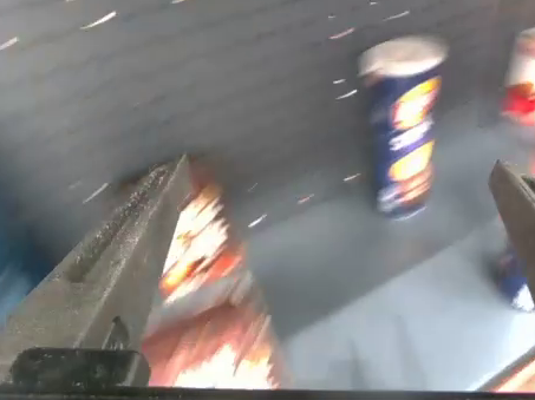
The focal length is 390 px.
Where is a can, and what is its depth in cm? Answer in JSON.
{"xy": [399, 64], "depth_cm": 38.2}
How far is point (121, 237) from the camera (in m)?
0.087
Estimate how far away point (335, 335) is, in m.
0.388
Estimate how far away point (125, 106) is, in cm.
35.8
